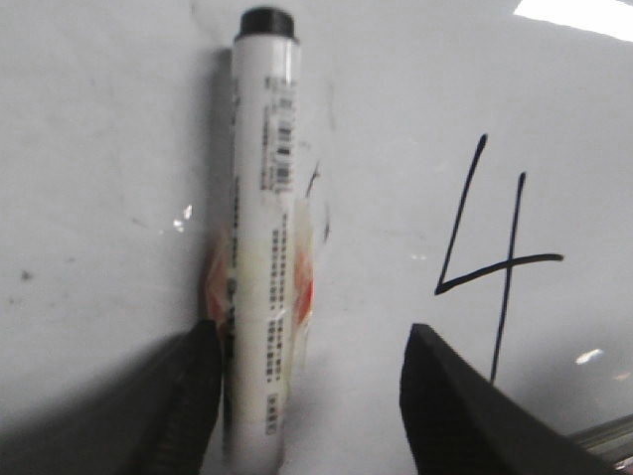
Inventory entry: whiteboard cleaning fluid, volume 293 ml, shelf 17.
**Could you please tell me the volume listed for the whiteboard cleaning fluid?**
The listed volume is 293 ml.

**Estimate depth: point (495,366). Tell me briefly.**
Point (495,366) sits about 194 millimeters away.

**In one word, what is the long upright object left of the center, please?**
Marker

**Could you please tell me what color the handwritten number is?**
The handwritten number is black.

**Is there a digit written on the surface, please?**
Yes, there is.

